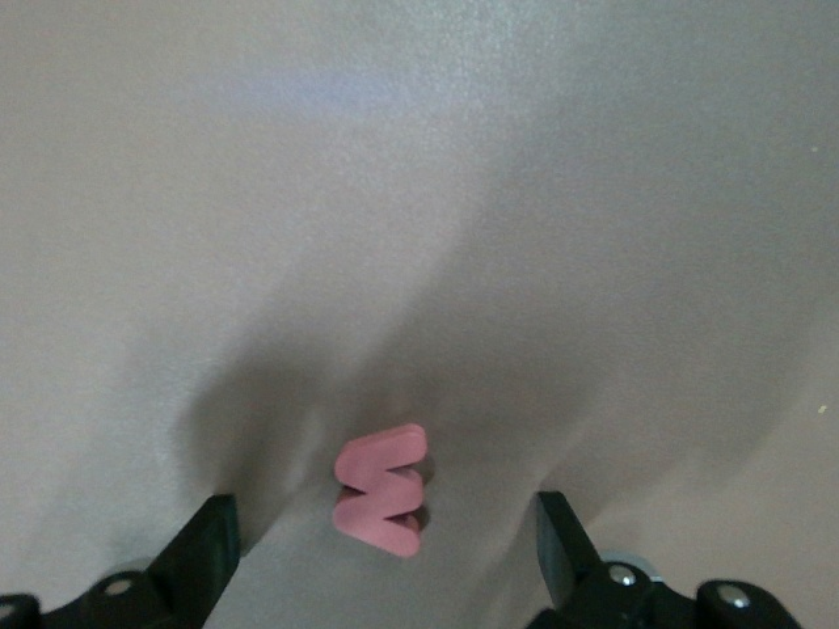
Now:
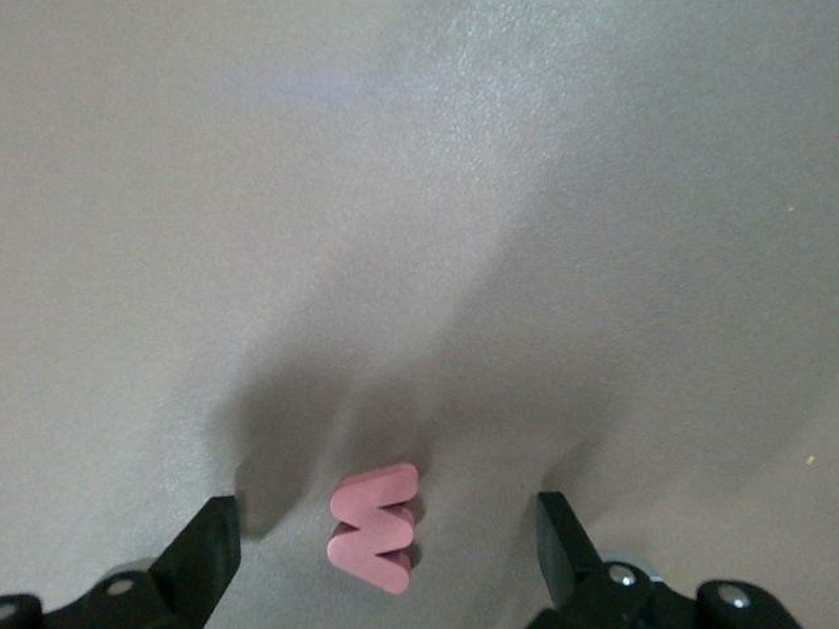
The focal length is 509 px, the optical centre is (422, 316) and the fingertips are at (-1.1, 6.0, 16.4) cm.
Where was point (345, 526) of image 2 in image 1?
[350, 490]
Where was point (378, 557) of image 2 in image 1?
[385, 521]
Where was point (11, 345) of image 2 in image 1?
out of view
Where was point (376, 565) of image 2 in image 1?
[384, 529]
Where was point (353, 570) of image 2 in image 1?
[359, 535]
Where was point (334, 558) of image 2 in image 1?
[340, 524]
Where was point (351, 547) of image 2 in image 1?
[357, 511]
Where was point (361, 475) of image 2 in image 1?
[364, 437]
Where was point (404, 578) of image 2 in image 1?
[413, 541]
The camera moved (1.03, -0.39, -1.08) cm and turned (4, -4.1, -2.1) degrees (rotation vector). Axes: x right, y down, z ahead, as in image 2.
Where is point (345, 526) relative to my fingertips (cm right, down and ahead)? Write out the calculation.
In image 1: (350, 490)
Lens distortion: small
With the camera's turn undone = (350, 490) rotated by (-4, 4.1, 2.1) degrees = (378, 527)
Shift in x = 378 - 345 = 33 px
Pixels from centre = 378 - 422 = -44 px
Depth = (focal length * move right - pixels from centre * move ahead) / shift = (509 * 1.03 - (-44) * (-1.08)) / 33 = (524.27 - 47.52) / 33 = 476.75 / 33 = 14.4 cm
Right of the camera = (x - centre x) * depth / focal length = (345 - 422) * 14.4 / 509 = -2.2 cm
Down from the camera = (y - centre y) * depth / focal length = (526 - 316) * 14.4 / 509 = 5.9 cm
Offset = (right, down, depth) - fingertips = (-2.2, 5.9, 14.4) - (-1.1, 6.0, 16.4) = (-1.1, -0.1, -2.0) cm
Would the fingertips close on that exact spot? yes
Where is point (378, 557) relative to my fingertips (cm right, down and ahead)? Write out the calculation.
In image 1: (385, 521)
Lens distortion: small
With the camera's turn undone = (385, 521) rotated by (-4, 4.1, 2.1) degrees = (413, 562)
Shift in x = 413 - 378 = 35 px
Pixels from centre = 413 - 422 = -9 px
Depth = (focal length * move right - pixels from centre * move ahead) / shift = (509 * 1.03 - (-9) * (-1.08)) / 35 = (524.27 - 9.72) / 35 = 514.55 / 35 = 14.7 cm
Right of the camera = (x - centre x) * depth / focal length = (378 - 422) * 14.7 / 509 = -1.3 cm
Down from the camera = (y - centre y) * depth / focal length = (557 - 316) * 14.7 / 509 = 7.0 cm
Offset = (right, down, depth) - fingertips = (-1.3, 7.0, 14.7) - (-1.1, 6.0, 16.4) = (-0.2, 1.0, -1.7) cm
Would the fingertips close on that exact spot? yes
